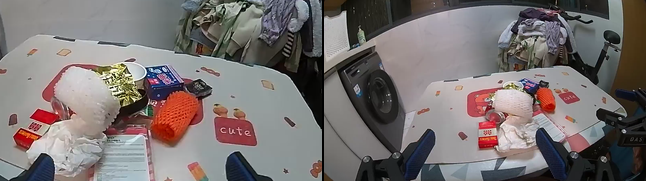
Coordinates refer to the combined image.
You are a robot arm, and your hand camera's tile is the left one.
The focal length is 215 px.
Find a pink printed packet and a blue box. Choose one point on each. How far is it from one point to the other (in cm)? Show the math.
Pink printed packet: pixel (123, 169), depth ≈ 33.2 cm
Blue box: pixel (162, 80), depth ≈ 48.7 cm
Gap in the image plane ≈ 17.2 cm
Depth gap = 48.7 - 33.2 = 15.5 cm
Distance = √(gap in the image plane² + depth gap²) = √(17.2² + 15.5²) = 23.2 cm
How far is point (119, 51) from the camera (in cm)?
67.9
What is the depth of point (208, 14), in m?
0.954
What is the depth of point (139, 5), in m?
1.236
